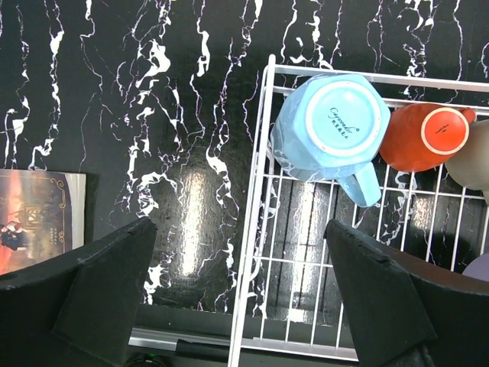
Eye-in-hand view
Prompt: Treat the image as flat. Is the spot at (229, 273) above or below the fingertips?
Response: below

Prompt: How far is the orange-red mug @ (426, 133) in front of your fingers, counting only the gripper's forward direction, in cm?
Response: 10.6 cm

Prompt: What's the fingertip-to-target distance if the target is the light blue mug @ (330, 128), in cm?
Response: 8.9 cm

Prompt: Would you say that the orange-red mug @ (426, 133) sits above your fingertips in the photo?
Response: yes

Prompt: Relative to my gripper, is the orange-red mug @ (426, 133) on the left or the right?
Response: right

